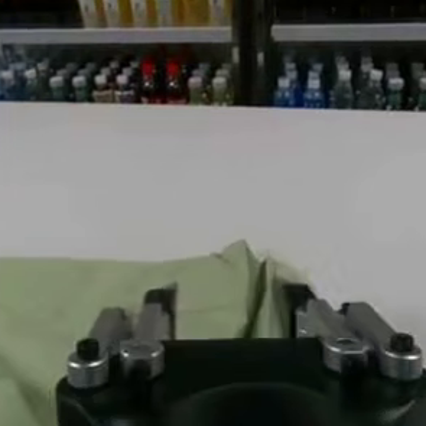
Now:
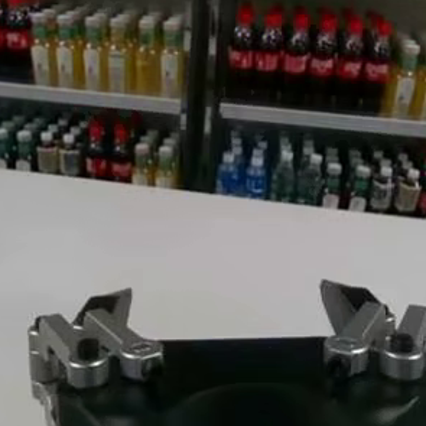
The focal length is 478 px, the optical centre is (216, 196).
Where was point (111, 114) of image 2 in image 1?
[161, 52]
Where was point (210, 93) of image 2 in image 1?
[260, 20]
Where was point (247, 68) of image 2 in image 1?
out of view
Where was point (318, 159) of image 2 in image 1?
[378, 75]
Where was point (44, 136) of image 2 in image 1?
[98, 80]
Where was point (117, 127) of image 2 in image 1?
[168, 63]
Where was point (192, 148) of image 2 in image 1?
[245, 77]
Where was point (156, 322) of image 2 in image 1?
[239, 225]
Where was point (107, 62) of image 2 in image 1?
out of view
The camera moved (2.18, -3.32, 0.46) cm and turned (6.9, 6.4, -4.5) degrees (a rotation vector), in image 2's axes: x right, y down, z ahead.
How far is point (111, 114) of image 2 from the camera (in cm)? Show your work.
Same point in image 1: (161, 52)
Lens distortion: small
With the camera's turn undone = (161, 52) rotated by (-6.9, -6.4, 4.5) degrees = (118, 105)
Parallax in y = 105 - 114 = -9 px, too small to triangulate
Depth ≈ 152.8 cm
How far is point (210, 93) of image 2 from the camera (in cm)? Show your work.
Same point in image 1: (260, 20)
Lens distortion: small
With the camera's turn undone = (260, 20) rotated by (-6.9, -6.4, 4.5) degrees = (217, 85)
Parallax in y = 85 - 93 = -8 px, too small to triangulate
Depth ≈ 122.3 cm
